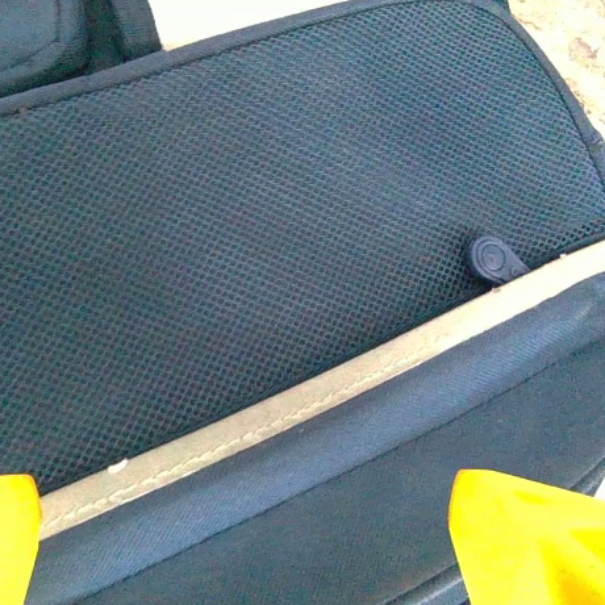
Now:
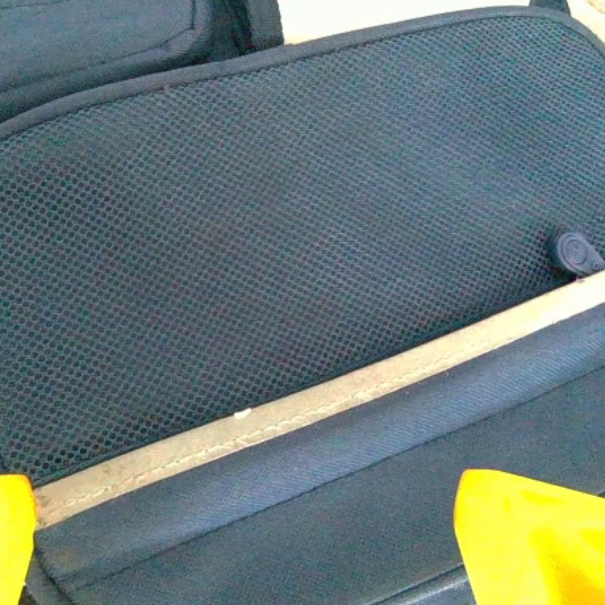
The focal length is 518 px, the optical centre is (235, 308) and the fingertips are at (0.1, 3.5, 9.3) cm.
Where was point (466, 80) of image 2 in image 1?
[365, 76]
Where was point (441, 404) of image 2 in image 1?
[342, 438]
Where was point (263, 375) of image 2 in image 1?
[143, 421]
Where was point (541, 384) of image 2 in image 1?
[456, 406]
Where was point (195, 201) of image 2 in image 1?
[60, 235]
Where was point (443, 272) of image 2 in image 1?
[347, 290]
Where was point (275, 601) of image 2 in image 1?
out of view
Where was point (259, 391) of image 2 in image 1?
[139, 439]
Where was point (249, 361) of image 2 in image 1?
[126, 406]
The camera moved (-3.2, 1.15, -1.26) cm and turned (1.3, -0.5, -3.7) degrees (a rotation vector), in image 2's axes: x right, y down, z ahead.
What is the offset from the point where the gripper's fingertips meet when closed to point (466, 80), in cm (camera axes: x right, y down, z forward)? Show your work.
In image 1: (365, 76)
Lens distortion: small
Corrected for the turn = (365, 76) rotated by (-1.3, 0.5, 3.7) degrees = (383, 98)
Parallax in x = 383 - 466 = -83 px
Pixels from centre = 383 - 235 = 148 px
Depth = (focal length · move right - pixels from centre · move ahead) / parallax = (518 · (-3.2) - 148 · (-1.26)) / (-83) = (-1657.6 - (-186.48)) / (-83) = -1471.12 / (-83) = 17.7 cm
Right of the camera ≈ 8.0 cm
Down from the camera ≈ -7.9 cm
From the fingertips = (right, down, depth) - fingertips = (8.0, -7.9, 17.7) - (0.1, 3.5, 9.3) = (7.9, -11.4, 8.4) cm
Would the fingertips close on that exact spot? no
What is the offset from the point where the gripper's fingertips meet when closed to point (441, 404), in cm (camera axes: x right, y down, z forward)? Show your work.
In image 1: (342, 438)
Lens distortion: small
Corrected for the turn = (342, 438) rotated by (-1.3, 0.5, 3.7) degrees = (338, 458)
Parallax in x = 338 - 441 = -103 px
Pixels from centre = 338 - 235 = 103 px
Depth = (focal length · move right - pixels from centre · move ahead) / parallax = (518 · (-3.2) - 103 · (-1.26)) / (-103) = (-1657.6 - (-129.78)) / (-103) = -1527.82 / (-103) = 14.8 cm
Right of the camera = (x - centre x) · depth / focal length = (441 - 235) · 14.8 / 518 = 5.9 cm
Down from the camera = (y - centre y) · depth / focal length = (404 - 308) · 14.8 / 518 = 2.7 cm
From the fingertips = (right, down, depth) - fingertips = (5.9, 2.7, 14.8) - (0.1, 3.5, 9.3) = (5.8, -0.8, 5.5) cm
Would the fingertips close on that exact spot? no
